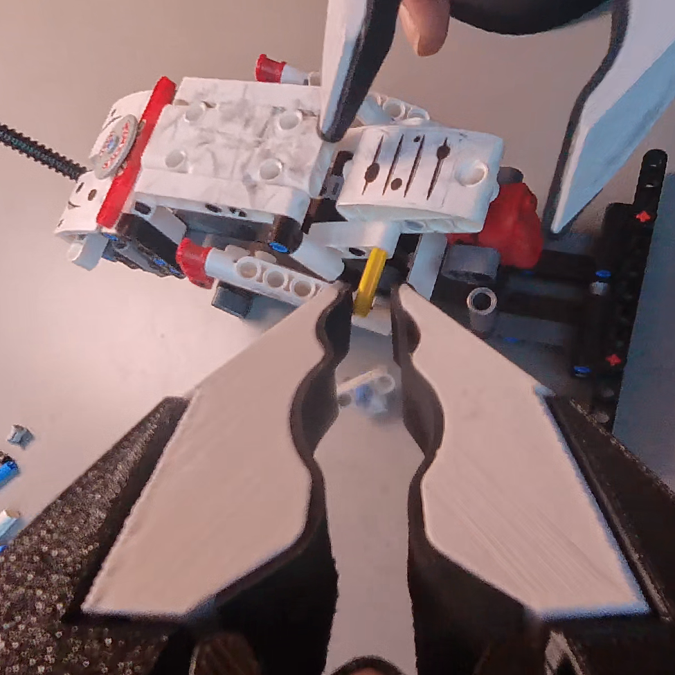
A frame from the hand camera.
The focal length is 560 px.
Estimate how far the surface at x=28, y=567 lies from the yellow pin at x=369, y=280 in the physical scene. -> 0.096 m
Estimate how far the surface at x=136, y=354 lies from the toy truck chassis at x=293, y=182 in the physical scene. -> 0.155 m
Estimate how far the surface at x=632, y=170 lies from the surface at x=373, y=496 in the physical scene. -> 0.147 m
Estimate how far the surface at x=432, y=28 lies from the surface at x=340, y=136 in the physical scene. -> 0.059 m
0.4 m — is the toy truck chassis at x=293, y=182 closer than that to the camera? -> Yes
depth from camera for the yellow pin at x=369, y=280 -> 0.143 m
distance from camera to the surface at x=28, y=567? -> 0.071 m
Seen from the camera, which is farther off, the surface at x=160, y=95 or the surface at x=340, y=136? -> The surface at x=160, y=95
